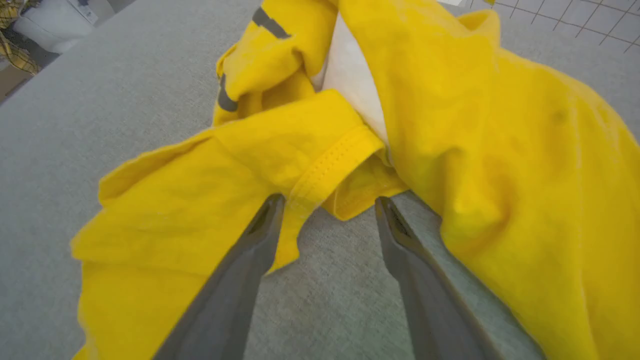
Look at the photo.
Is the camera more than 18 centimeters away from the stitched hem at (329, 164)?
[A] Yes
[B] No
[B]
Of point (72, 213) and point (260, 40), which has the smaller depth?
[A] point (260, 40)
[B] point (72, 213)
[A]
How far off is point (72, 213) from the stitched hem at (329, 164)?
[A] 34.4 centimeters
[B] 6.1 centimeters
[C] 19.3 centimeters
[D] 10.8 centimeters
[C]
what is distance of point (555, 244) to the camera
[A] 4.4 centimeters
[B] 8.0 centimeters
[B]
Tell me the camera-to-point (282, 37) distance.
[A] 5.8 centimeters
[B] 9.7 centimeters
[B]
